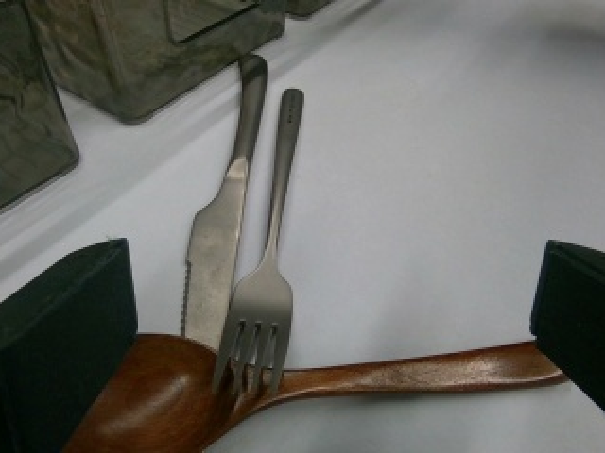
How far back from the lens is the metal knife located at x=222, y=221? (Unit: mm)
180 millimeters

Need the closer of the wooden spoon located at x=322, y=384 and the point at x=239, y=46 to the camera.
the wooden spoon located at x=322, y=384

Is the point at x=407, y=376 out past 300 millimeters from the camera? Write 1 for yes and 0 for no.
0

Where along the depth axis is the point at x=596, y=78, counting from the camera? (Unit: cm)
30.4 centimeters

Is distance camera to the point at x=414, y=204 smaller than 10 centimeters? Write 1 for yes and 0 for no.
0

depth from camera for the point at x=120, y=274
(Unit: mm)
79 millimeters

